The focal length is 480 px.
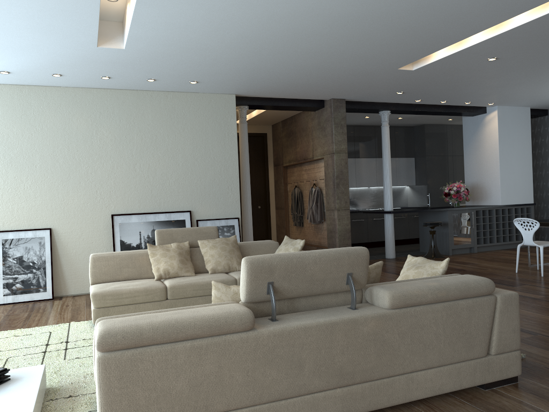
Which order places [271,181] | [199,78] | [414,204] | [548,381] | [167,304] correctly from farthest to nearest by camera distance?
[414,204], [271,181], [199,78], [167,304], [548,381]

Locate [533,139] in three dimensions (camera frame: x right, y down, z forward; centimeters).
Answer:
(608, -156, 1114)

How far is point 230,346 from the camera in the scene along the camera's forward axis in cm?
235

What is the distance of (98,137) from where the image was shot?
22.9 ft

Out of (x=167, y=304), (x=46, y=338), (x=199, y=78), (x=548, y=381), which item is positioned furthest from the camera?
(x=199, y=78)

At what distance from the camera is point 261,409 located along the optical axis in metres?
2.40

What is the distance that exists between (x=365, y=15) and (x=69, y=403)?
13.5 ft

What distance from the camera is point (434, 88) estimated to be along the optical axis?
7.94m

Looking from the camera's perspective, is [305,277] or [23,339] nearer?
[305,277]

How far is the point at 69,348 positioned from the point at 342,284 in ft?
8.91

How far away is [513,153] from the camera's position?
1000cm

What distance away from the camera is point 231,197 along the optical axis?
7713 millimetres

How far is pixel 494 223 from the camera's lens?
32.4ft

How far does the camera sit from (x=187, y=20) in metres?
4.54

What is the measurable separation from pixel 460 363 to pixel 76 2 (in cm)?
406

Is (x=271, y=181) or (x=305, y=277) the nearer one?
(x=305, y=277)

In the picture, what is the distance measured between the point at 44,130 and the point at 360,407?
594 cm

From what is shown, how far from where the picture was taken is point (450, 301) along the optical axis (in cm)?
288

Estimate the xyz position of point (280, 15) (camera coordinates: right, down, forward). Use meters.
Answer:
(0.05, -1.81, 4.53)

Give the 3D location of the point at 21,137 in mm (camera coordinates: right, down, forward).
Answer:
(-3517, -949, 6601)

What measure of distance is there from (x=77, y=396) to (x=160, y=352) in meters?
1.30

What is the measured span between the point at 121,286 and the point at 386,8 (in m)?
3.88

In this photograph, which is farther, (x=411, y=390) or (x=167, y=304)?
(x=167, y=304)
